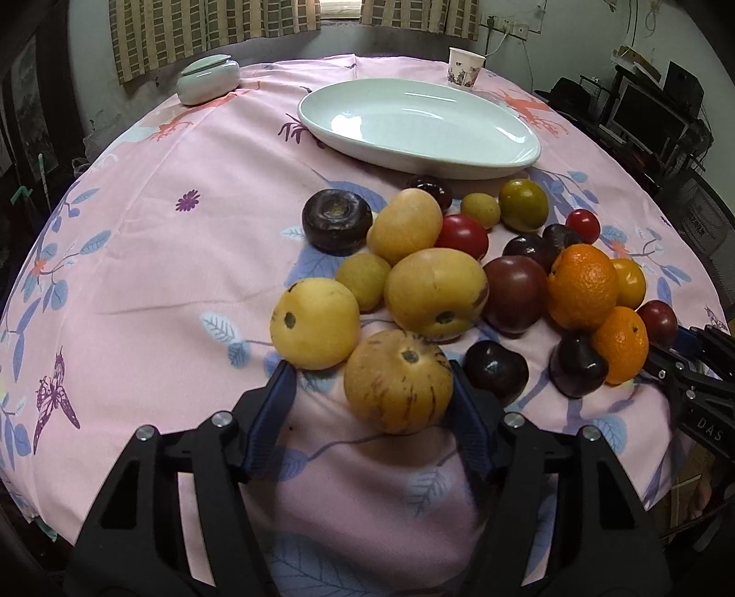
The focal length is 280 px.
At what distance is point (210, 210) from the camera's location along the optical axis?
0.616 ft

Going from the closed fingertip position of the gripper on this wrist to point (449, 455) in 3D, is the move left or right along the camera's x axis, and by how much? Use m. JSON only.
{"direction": "right", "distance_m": 0.032}

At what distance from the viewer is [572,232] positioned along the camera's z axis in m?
0.16

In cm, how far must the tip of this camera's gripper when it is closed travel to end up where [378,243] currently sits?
5.8

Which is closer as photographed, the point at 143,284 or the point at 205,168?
the point at 143,284

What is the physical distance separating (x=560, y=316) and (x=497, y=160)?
0.18 meters

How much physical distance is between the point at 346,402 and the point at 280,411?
31mm

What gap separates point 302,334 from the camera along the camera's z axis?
0.335ft

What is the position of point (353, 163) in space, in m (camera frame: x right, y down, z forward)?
(-0.012, -0.106, 0.217)

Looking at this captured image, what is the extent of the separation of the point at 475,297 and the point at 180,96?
0.62 metres

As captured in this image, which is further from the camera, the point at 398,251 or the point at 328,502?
the point at 398,251

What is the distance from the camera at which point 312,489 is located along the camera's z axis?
0.09 m

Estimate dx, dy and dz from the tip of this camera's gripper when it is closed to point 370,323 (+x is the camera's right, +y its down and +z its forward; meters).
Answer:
(0.001, -0.019, 0.005)

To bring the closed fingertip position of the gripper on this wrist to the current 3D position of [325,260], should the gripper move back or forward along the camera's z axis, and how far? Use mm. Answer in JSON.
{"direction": "forward", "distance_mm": 28}

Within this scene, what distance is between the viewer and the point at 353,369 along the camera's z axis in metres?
0.09

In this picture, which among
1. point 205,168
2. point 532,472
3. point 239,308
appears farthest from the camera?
point 205,168

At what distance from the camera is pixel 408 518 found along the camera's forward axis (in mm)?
76

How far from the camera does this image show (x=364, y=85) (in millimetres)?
301

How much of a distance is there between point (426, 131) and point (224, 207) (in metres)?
0.22

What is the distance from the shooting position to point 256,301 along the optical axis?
14.1 cm

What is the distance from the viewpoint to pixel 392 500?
0.08 metres

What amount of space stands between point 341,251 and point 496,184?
0.504 ft

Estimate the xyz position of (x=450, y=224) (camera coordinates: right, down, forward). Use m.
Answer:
(0.046, -0.037, 0.148)

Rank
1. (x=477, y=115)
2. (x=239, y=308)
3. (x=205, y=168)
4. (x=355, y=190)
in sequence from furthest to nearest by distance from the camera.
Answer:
(x=477, y=115) > (x=205, y=168) > (x=355, y=190) > (x=239, y=308)

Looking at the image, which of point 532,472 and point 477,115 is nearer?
point 532,472

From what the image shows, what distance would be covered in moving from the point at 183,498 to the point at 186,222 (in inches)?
7.31

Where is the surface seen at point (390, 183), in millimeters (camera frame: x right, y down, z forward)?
(17, -82, 204)
